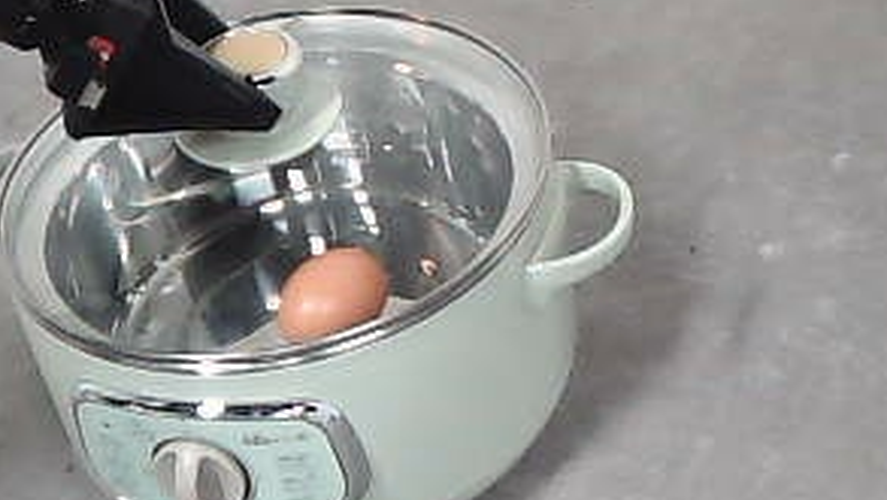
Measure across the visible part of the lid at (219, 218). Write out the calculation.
Actual span ≈ 22.9 cm
Endpoints: (25, 302), (532, 85)
Span in pixels = √((532 − 25)² + (302 − 85)²) = 551 px
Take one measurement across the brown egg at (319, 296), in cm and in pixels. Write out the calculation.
Actual span ≈ 5.2 cm
Endpoints: (280, 311), (385, 272)
Span in pixels = √((385 − 280)² + (311 − 272)²) = 112 px
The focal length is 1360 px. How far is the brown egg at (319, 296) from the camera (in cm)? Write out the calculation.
Depth = focal length × actual span ÷ span in pixels = 1360 × 5.2 ÷ 112 = 63.1 cm
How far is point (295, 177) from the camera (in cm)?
63.3
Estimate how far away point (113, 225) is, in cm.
61.6
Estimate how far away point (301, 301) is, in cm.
62.0
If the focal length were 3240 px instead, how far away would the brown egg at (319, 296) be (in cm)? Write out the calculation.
Depth = focal length × actual span ÷ span in pixels = 3240 × 5.2 ÷ 112 = 150.4 cm
